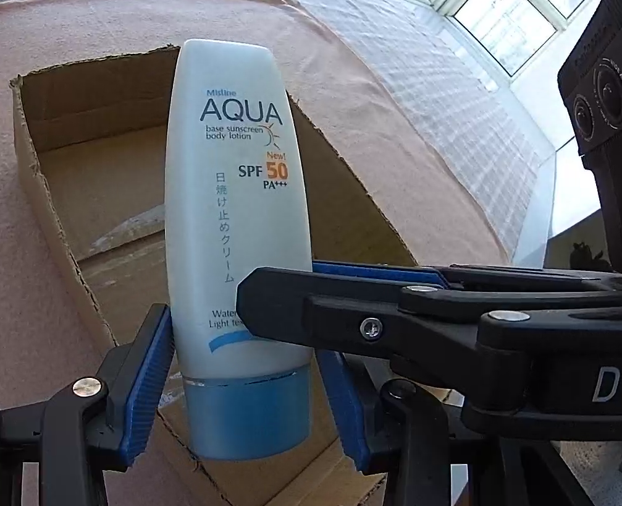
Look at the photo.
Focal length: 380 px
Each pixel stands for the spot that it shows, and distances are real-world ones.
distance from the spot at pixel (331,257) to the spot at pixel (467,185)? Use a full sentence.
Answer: The segment joining the spot at pixel (331,257) and the spot at pixel (467,185) has a length of 331 millimetres.
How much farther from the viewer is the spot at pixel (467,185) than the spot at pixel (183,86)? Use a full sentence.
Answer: With the spot at pixel (183,86) set to zero depth, the spot at pixel (467,185) sits at 390 millimetres.
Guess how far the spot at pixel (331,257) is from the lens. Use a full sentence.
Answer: From the lens, the spot at pixel (331,257) is about 263 millimetres away.
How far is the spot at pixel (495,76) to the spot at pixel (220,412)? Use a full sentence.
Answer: The segment joining the spot at pixel (495,76) and the spot at pixel (220,412) has a length of 1496 millimetres.
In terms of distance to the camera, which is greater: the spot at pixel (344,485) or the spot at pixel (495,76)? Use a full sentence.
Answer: Of the spot at pixel (344,485) and the spot at pixel (495,76), the one sitting further away is the spot at pixel (495,76).
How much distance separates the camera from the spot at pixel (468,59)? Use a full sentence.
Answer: Looking through the camera, the spot at pixel (468,59) is about 1057 millimetres away.
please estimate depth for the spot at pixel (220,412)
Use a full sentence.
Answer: In this image, the depth of the spot at pixel (220,412) is roughly 103 millimetres.
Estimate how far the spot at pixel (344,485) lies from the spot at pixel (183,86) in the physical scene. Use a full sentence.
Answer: As the crow flies, the spot at pixel (183,86) to the spot at pixel (344,485) is 185 millimetres.
